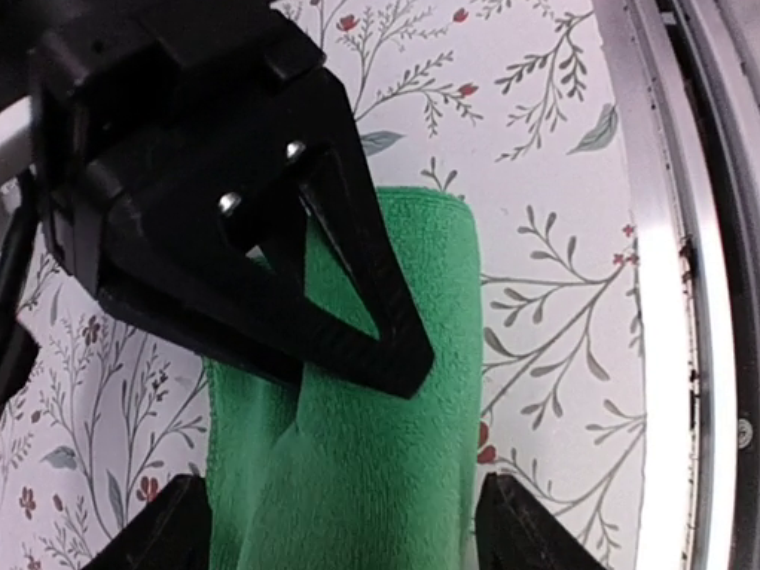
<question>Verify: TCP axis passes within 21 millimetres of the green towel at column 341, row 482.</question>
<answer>yes</answer>
